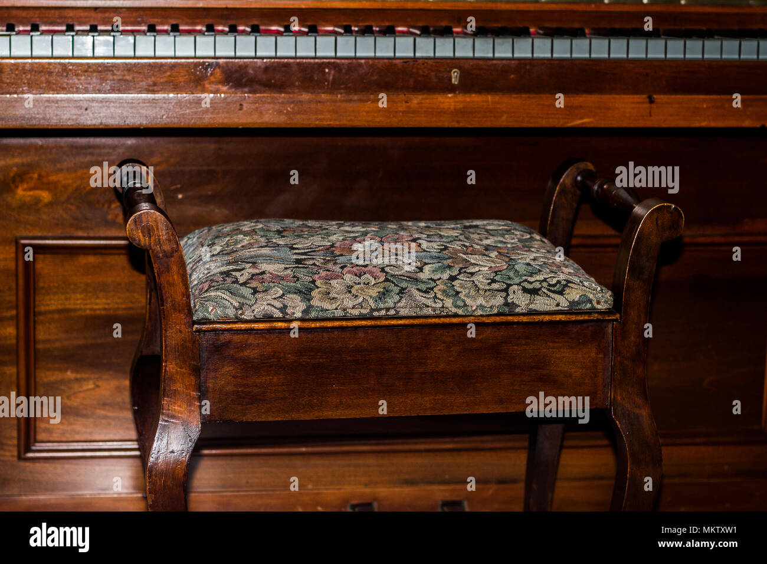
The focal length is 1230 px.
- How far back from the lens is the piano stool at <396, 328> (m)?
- ~1.27 m
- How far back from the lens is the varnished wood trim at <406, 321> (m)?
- ~1.27 m
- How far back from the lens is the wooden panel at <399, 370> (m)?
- ~1.28 m
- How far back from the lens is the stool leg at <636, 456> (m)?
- ~1.30 m
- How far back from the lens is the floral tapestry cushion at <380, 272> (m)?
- ~1.28 m
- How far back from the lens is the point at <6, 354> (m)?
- ~1.66 m
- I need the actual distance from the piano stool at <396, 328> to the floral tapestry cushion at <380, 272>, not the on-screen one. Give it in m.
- ~0.06 m
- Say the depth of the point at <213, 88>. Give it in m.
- ~1.42 m
